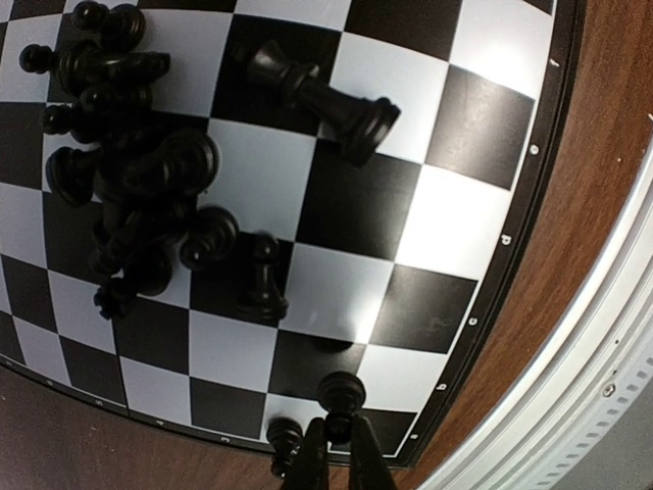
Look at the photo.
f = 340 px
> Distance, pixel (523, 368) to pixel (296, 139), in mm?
~149 mm
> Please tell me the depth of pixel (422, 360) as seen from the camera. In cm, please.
Depth: 12.1 cm.
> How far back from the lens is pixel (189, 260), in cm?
It's about 8.0 cm away.
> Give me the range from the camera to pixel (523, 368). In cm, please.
Pixel (523, 368) sits about 14.9 cm away.
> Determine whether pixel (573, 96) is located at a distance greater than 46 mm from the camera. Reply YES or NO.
YES
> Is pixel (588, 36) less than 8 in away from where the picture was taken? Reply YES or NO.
YES
